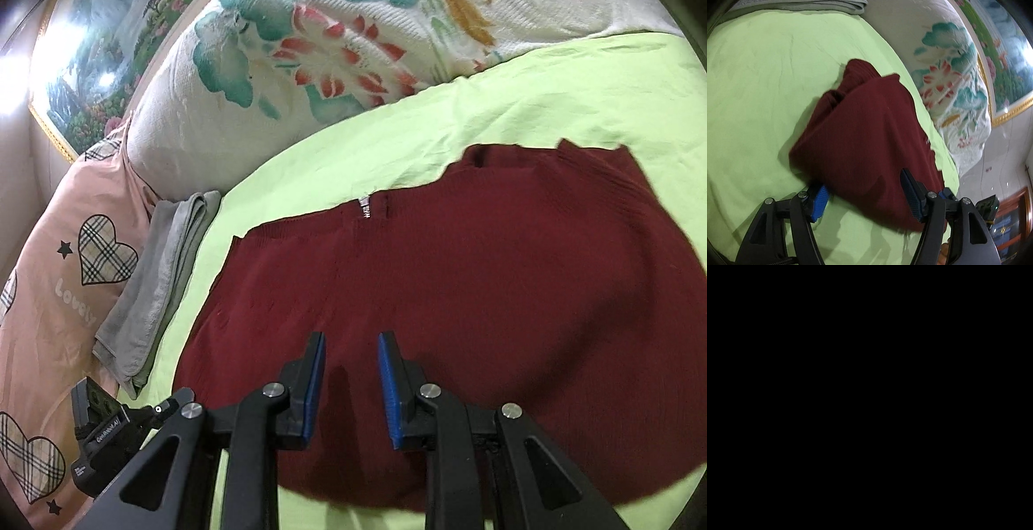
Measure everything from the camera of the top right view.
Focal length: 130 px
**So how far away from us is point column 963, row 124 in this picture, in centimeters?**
Estimated at 57.0 centimeters.

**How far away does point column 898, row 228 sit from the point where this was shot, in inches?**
It's roughly 6.6 inches from the lens.

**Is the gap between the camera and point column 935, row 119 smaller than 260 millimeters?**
No

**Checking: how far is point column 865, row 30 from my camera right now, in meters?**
It's about 0.286 meters away.

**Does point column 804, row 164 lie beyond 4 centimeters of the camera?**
Yes

